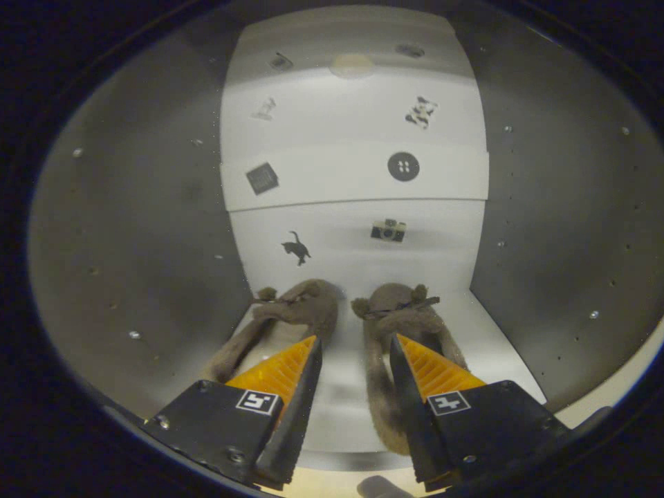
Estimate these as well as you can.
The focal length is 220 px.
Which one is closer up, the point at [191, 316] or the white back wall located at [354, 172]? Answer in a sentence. Looking at the point at [191, 316] and the white back wall located at [354, 172], the camera sits closer to the point at [191, 316].
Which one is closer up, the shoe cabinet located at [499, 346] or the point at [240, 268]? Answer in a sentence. Looking at the shoe cabinet located at [499, 346] and the point at [240, 268], the camera sits closer to the shoe cabinet located at [499, 346].
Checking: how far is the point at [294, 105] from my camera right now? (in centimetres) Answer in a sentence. The point at [294, 105] is at a depth of 22 centimetres.
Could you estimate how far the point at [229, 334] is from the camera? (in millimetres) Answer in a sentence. The depth of the point at [229, 334] is 249 millimetres.
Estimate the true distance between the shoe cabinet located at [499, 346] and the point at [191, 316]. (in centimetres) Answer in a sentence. The shoe cabinet located at [499, 346] and the point at [191, 316] sit about 33 centimetres from each other.
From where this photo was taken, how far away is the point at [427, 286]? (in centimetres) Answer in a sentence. The distance between the lens and the point at [427, 286] is 30 centimetres.
